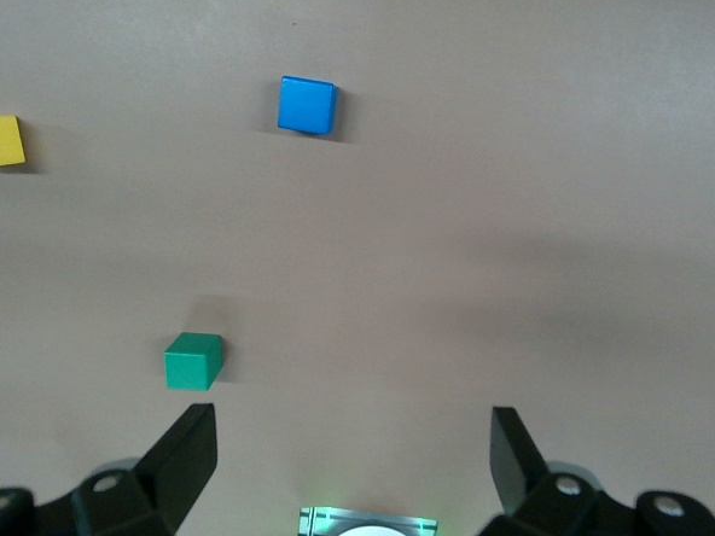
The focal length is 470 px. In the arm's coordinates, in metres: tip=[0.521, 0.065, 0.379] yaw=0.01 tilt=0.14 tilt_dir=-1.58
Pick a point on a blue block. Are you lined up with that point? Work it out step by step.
Blue block: at (307, 100)
Going straight down, the gripper lands at: (377, 214)
Offset right in the image ≈ -0.065 m
Offset up in the image ≈ 0.123 m
Image right, in the arm's axes = (cos(yaw), sin(yaw)) = (cos(0.01), sin(0.01)) = (1.000, 0.010)
Image up, in the arm's axes = (-sin(yaw), cos(yaw)) = (-0.010, 1.000)
Move = offset right · image right + offset up · image up = -0.065 · (1.000, 0.010) + 0.123 · (-0.010, 1.000) = (-0.066, 0.122) m
New position = tip + move = (0.521, 0.065) + (-0.066, 0.122) = (0.455, 0.187) m
Distance to move = √((-0.066)² + 0.122²) = 0.139 m
Lined up (within 0.02 m)? 0.139 ≥ 0.02, so no
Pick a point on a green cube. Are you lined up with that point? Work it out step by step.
Green cube: at (195, 355)
Going straight down, the gripper lands at: (377, 214)
Offset right in the image ≈ -0.212 m
Offset up in the image ≈ -0.155 m
Image right, in the arm's axes = (cos(yaw), sin(yaw)) = (cos(0.01), sin(0.01)) = (1.000, 0.010)
Image up, in the arm's axes = (-sin(yaw), cos(yaw)) = (-0.010, 1.000)
Move = offset right · image right + offset up · image up = -0.212 · (1.000, 0.010) + (-0.155) · (-0.010, 1.000) = (-0.210, -0.157) m
New position = tip + move = (0.521, 0.065) + (-0.210, -0.157) = (0.311, -0.092) m
Distance to move = √((-0.210)² + (-0.157)²) = 0.262 m
Lined up (within 0.02 m)? 0.262 ≥ 0.02, so no
